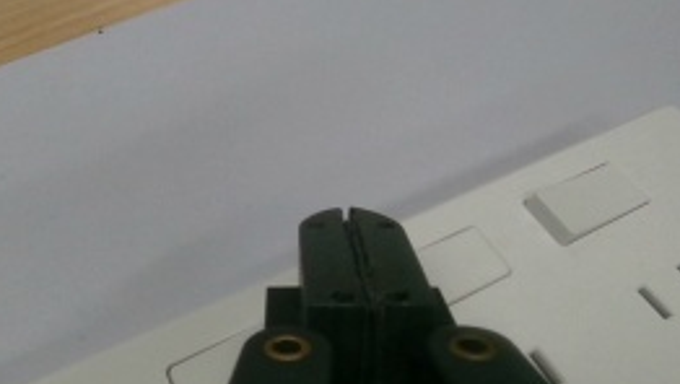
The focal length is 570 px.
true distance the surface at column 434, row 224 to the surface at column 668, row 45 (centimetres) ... 15.3
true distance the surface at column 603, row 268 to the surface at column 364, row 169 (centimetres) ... 7.0
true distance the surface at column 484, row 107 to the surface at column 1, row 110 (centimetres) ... 15.4
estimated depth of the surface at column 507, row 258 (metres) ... 0.125
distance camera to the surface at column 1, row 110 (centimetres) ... 16.8
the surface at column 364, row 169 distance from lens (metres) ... 0.170
